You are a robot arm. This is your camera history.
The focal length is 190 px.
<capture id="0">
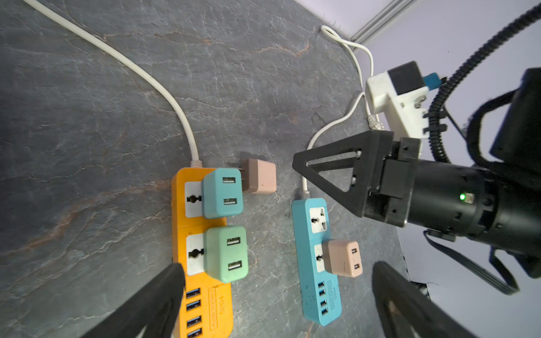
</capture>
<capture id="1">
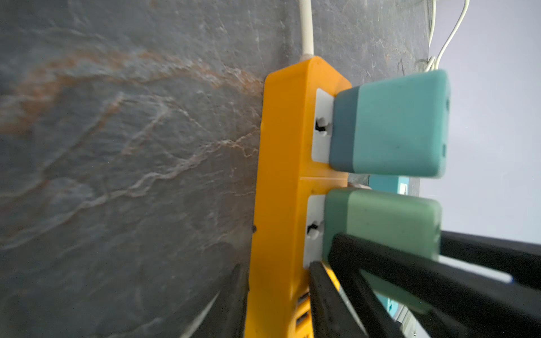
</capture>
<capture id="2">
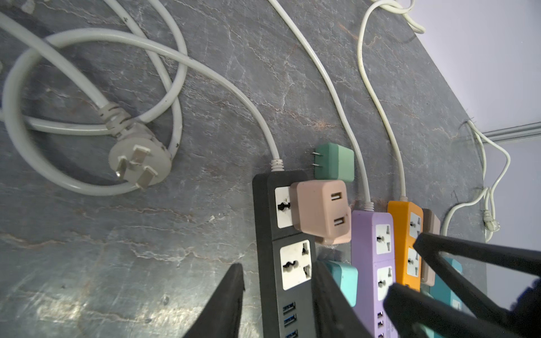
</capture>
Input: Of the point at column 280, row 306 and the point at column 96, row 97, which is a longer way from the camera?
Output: point at column 280, row 306
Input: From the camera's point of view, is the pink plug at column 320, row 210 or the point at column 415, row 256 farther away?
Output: point at column 415, row 256
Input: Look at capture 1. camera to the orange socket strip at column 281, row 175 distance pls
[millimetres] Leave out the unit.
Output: 96
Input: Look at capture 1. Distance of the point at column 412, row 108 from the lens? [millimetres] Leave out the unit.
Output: 76
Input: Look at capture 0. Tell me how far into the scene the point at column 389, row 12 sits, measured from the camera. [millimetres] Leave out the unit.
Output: 565
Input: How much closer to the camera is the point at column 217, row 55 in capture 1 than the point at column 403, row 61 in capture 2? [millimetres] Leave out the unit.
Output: 313
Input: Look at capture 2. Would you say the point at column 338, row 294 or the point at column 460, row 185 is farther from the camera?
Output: point at column 460, row 185
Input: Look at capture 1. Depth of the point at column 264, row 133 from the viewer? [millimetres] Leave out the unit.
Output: 106
